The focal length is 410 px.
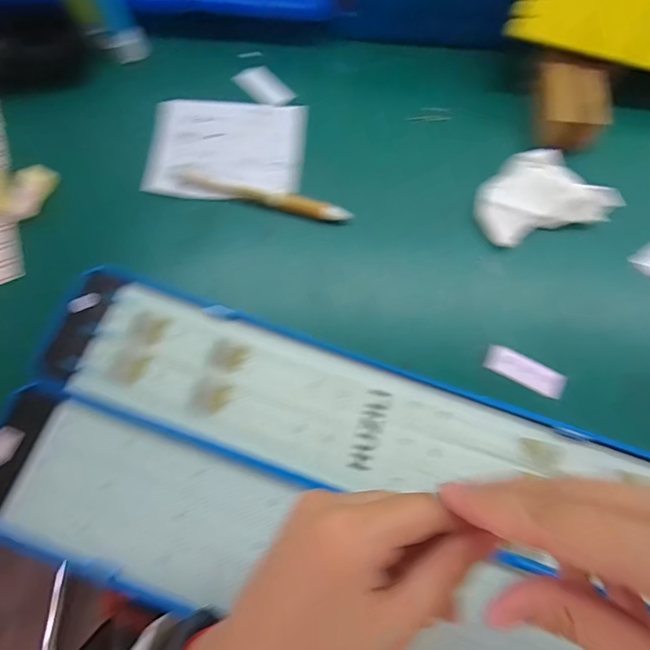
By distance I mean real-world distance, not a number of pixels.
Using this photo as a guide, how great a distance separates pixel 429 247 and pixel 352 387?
290 mm

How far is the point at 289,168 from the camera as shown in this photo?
326 mm

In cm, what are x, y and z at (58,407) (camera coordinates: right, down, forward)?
(-17.2, 5.3, 26.1)

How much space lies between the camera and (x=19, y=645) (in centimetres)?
80.5

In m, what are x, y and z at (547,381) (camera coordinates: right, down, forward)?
(0.155, 0.039, 0.282)

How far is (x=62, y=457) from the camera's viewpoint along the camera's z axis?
9.96 inches

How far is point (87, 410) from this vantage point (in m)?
0.263

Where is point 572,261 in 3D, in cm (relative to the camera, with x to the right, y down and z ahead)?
(26.2, -6.7, 42.9)

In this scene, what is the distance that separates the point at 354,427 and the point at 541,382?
135mm

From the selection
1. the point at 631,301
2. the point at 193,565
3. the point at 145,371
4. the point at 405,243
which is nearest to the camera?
the point at 193,565

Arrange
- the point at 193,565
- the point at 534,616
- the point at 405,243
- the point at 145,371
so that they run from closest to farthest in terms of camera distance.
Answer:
the point at 534,616, the point at 193,565, the point at 145,371, the point at 405,243

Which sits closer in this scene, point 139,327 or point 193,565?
point 193,565

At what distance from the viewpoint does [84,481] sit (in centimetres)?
24.8

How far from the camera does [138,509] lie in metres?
0.247

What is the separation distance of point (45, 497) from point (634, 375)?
512mm

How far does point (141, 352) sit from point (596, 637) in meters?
0.270

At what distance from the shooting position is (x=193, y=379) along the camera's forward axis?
27.1 cm

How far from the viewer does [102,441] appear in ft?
0.840

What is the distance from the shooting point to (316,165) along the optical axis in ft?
1.513

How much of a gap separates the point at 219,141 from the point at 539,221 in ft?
0.864

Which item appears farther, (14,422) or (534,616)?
(14,422)

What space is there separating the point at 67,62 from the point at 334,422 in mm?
384

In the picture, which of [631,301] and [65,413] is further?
[631,301]
